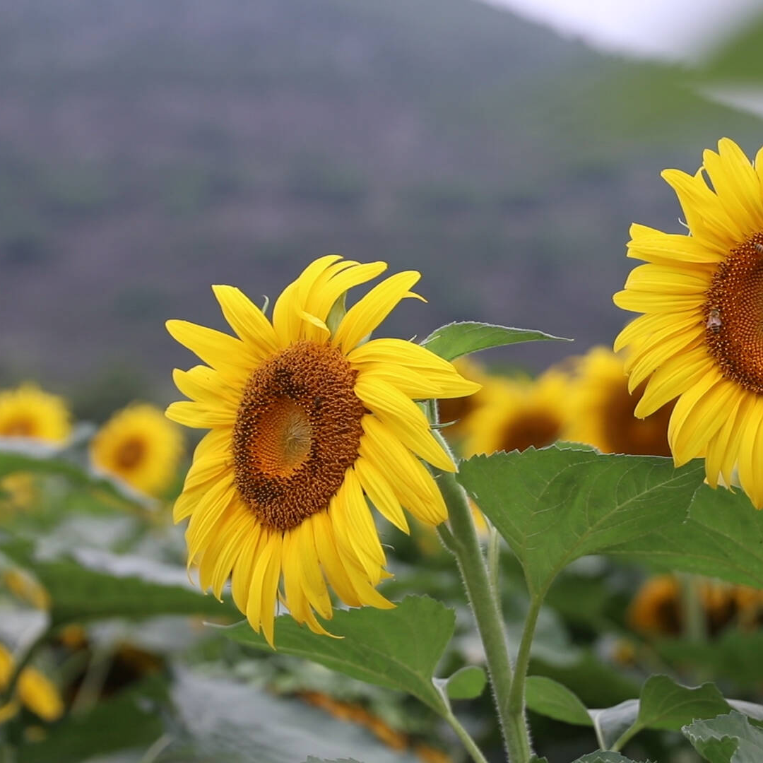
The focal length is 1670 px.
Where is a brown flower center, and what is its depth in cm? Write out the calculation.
Location: (296, 433)
Endpoints: (273, 528), (318, 344)
Size in the image = √((318 - 273)² + (528 - 344)²) = 189 px
Real size ≈ 10.5 cm
Distance from the camera = focal length × real size / size in the image = 1670 × 10.5 / 189 = 92.8 cm
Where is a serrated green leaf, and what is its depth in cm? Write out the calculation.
Location: (576, 502)
Endpoints: (482, 508), (701, 484)
Size in the image = √((701 - 482)² + (508 - 484)²) = 220 px
Real size ≈ 12.1 cm
Distance from the camera = focal length × real size / size in the image = 1670 × 12.1 / 220 = 91.8 cm
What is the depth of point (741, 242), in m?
0.903
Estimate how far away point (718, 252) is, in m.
0.904
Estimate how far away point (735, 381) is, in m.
0.894
